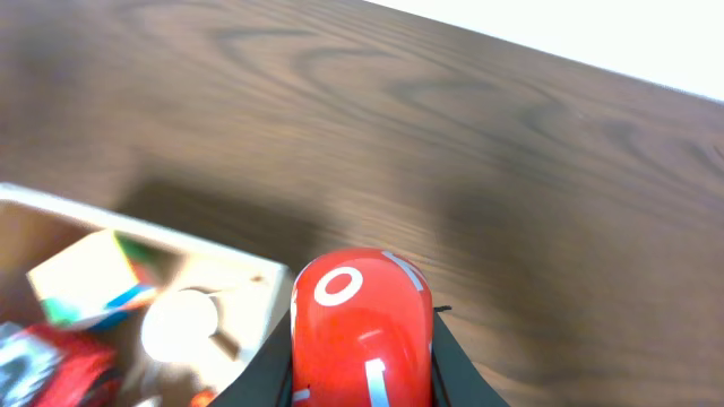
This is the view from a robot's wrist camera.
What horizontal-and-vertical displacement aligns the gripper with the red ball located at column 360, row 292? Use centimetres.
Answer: Roughly 0.1 cm to the right and 2.5 cm up.
